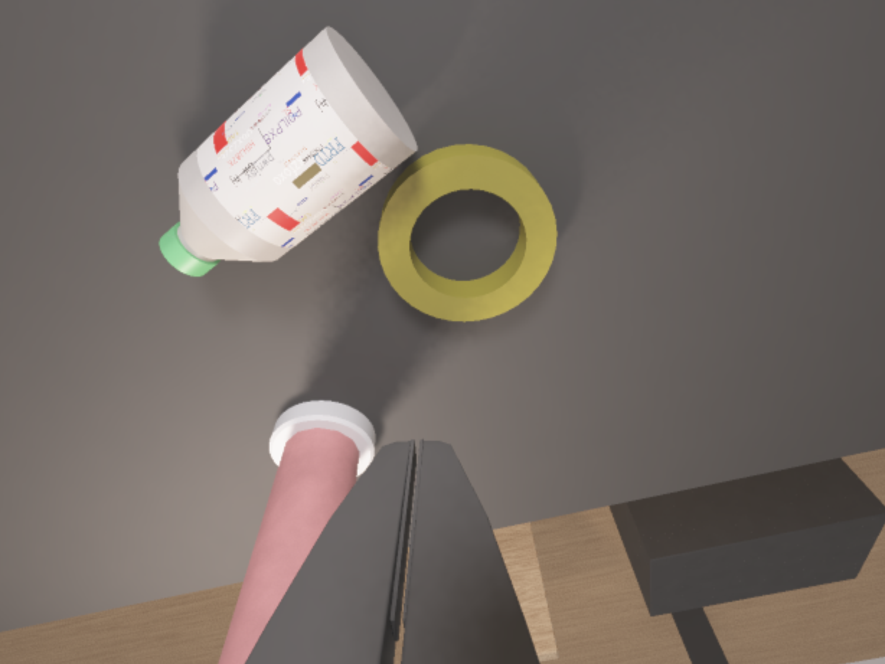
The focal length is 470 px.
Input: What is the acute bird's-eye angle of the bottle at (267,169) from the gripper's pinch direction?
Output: about 34°
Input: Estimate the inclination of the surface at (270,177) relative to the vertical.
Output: about 84°
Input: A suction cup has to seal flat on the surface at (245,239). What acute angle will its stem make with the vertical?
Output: about 19°
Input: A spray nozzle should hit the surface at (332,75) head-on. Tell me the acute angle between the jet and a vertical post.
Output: about 32°
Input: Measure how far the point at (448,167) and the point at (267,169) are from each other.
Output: about 10.0 cm
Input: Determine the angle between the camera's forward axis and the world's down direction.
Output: about 35°
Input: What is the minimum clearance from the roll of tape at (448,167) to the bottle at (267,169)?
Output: about 1.3 cm
